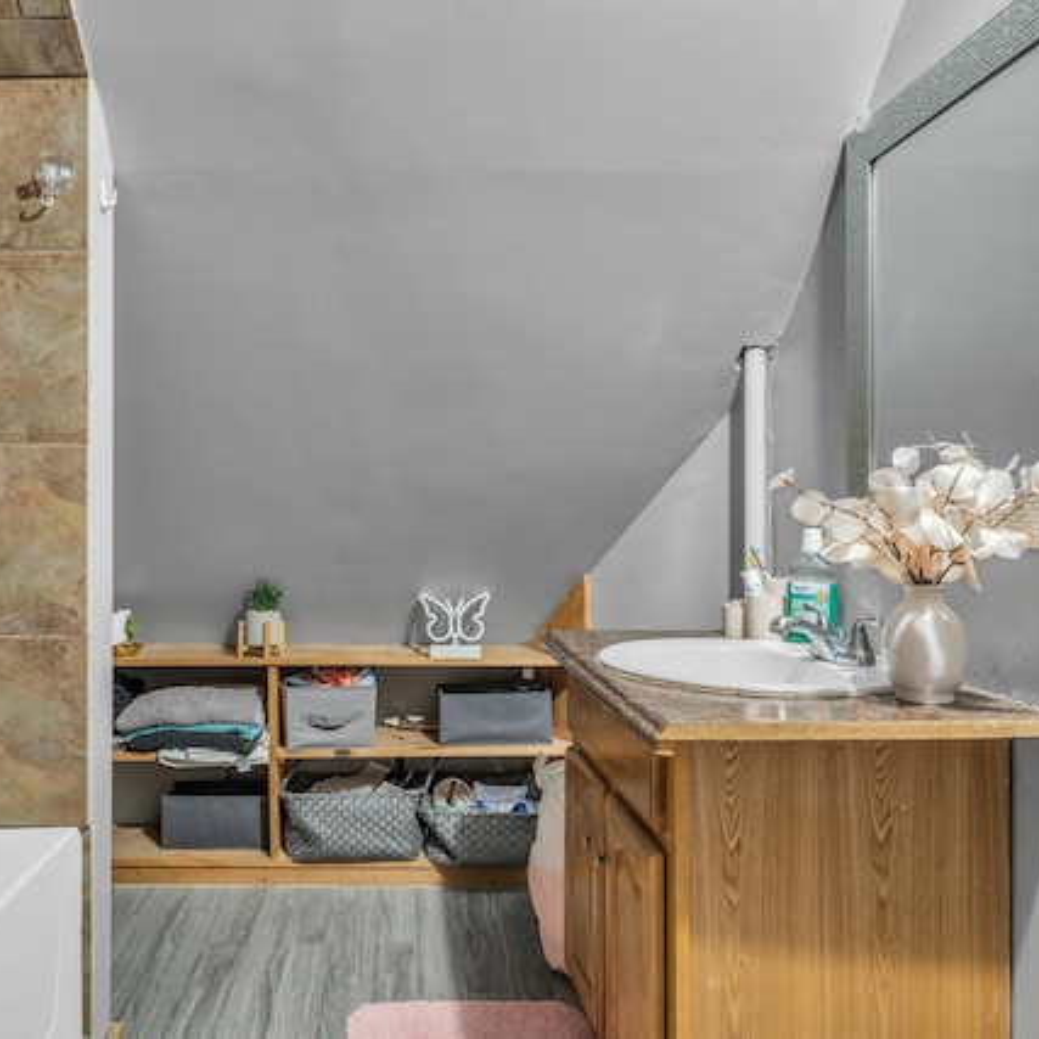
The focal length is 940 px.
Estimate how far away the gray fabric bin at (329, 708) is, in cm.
285.7
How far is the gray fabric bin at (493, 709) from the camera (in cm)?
292.2
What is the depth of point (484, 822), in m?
2.793
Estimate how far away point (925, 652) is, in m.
1.296
